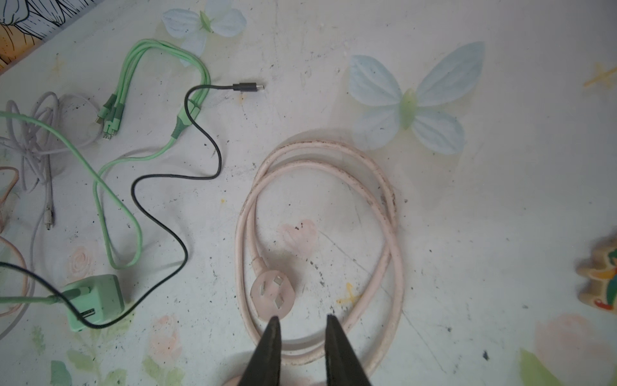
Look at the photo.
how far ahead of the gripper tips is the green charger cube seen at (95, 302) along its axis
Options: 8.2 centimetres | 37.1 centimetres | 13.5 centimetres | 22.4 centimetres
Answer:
8.2 centimetres
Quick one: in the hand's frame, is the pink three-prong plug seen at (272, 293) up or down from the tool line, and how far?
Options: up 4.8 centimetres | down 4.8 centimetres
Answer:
down 4.8 centimetres
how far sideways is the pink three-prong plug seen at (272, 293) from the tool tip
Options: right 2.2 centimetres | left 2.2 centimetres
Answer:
left 2.2 centimetres
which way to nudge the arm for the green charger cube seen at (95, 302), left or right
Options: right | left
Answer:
left
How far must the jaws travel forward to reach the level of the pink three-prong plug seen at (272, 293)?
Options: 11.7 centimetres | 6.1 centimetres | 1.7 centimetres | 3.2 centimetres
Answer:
6.1 centimetres
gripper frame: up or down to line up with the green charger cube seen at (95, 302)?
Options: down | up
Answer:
down
